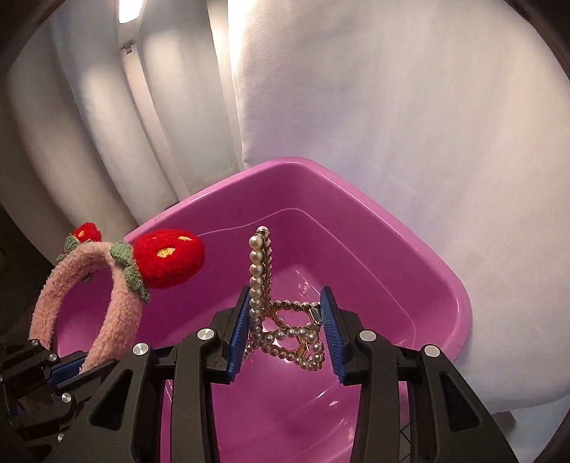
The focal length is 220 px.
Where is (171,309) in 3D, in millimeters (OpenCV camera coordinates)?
(-166, 97, 276)

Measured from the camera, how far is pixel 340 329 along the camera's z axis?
0.269 feet

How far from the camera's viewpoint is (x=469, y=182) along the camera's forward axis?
0.117 metres

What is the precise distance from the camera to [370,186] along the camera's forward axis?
0.212 metres

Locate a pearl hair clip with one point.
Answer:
[281,331]

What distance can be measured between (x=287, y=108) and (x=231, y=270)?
8.67 inches

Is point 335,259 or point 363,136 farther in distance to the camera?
point 335,259

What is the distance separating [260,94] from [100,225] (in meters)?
0.449

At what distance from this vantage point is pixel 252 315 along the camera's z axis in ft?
0.333

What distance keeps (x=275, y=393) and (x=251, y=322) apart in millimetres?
216

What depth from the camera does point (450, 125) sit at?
109 millimetres

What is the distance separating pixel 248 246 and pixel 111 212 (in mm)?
383

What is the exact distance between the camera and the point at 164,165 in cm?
36.5

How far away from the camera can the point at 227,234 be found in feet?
0.851

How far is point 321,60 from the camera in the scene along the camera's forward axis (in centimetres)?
13.2

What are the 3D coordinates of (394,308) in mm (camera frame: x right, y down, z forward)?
(109, 67, 196)

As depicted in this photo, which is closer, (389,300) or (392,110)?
(392,110)

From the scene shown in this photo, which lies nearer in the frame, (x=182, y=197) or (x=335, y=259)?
(x=335, y=259)
